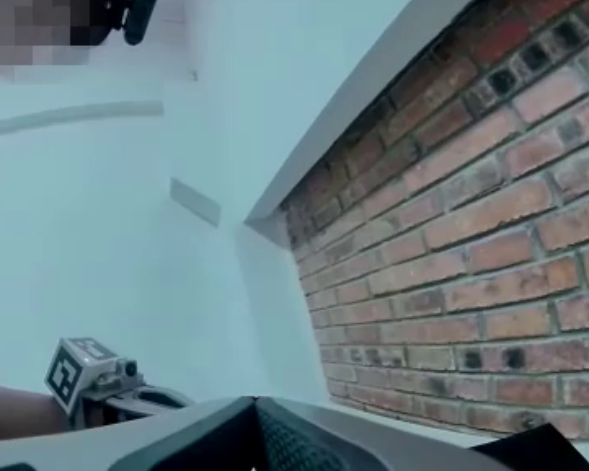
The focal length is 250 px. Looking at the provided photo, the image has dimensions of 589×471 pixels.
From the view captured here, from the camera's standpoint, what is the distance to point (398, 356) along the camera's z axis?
518 millimetres

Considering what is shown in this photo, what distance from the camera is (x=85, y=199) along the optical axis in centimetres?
78.0

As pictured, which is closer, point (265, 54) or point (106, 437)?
point (106, 437)

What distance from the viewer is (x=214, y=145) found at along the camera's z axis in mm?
993

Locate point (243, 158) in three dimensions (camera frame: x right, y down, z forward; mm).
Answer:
(-160, -254, 795)

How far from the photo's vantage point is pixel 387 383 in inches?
21.27

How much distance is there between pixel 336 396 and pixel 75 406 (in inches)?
30.09

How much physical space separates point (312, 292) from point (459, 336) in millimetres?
484

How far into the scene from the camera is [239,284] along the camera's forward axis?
0.820m

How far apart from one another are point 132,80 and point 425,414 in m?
1.781

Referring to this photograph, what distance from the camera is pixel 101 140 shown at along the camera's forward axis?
903 millimetres

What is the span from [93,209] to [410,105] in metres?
1.062

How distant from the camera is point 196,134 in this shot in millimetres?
993

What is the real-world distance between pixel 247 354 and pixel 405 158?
0.751 m

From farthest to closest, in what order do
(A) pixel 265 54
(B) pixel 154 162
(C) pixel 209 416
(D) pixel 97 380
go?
1. (B) pixel 154 162
2. (A) pixel 265 54
3. (D) pixel 97 380
4. (C) pixel 209 416

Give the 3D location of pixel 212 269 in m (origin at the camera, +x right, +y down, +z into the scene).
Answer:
(-0.318, 0.129, 0.916)

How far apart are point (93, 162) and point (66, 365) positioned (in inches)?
40.13

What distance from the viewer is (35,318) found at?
53.3 cm

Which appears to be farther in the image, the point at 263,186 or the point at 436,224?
the point at 263,186

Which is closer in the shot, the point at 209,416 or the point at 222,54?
the point at 209,416

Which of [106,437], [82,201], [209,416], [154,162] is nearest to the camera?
[106,437]

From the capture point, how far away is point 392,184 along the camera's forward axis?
53.0 cm

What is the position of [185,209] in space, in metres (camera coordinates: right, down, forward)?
(-0.448, -0.119, 0.965)
